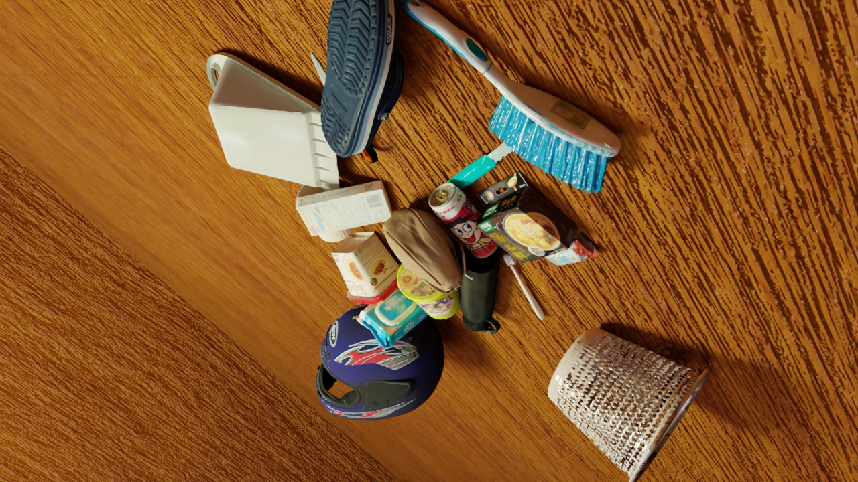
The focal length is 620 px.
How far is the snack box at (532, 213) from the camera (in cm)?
91.4
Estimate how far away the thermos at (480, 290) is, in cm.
112.6
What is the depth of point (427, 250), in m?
0.98
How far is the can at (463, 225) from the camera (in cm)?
97.1
